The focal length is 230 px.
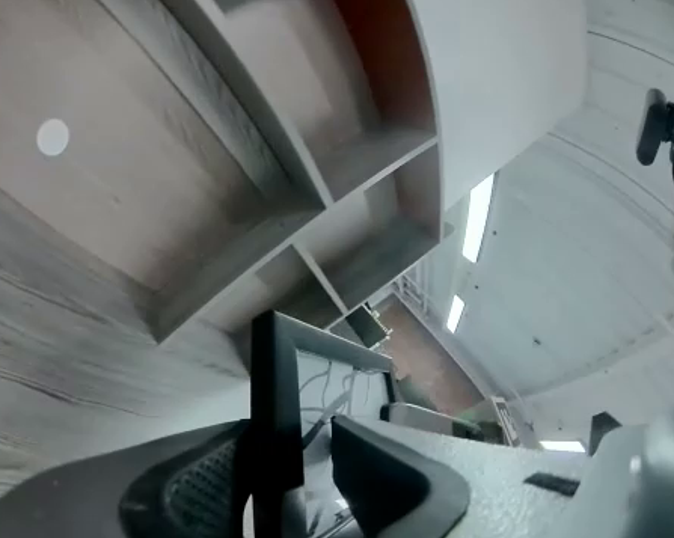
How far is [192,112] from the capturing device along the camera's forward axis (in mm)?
242

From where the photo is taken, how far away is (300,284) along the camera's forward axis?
54.3 centimetres

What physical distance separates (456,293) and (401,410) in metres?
4.42

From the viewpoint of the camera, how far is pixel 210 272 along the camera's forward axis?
319mm

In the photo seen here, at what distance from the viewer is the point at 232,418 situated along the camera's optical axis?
0.30 metres

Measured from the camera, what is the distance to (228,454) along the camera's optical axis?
2.18 inches

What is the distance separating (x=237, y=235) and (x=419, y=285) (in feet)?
17.29

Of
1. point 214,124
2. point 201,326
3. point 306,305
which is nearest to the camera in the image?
point 214,124

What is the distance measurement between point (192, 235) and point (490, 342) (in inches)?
189.59

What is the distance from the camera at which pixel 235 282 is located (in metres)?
0.29

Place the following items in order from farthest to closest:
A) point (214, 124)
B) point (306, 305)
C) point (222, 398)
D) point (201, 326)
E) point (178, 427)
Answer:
1. point (306, 305)
2. point (201, 326)
3. point (222, 398)
4. point (214, 124)
5. point (178, 427)

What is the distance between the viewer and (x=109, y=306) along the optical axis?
0.21m

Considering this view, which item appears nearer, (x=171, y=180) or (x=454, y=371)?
(x=171, y=180)

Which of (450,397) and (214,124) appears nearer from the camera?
(214,124)

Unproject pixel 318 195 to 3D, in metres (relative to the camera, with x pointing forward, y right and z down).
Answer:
(0.299, -0.022, -0.097)

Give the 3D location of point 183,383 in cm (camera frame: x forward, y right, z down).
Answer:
(25.8, -22.4, 16.6)

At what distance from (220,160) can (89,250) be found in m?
0.25

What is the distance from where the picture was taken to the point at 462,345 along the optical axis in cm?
487.1

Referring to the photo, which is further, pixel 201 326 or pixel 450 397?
pixel 450 397

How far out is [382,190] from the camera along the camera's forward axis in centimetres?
52.5

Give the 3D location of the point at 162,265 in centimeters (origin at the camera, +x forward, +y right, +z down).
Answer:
(31.8, -29.3, -1.5)

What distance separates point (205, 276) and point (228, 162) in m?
0.18

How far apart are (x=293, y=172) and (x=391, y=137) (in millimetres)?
184
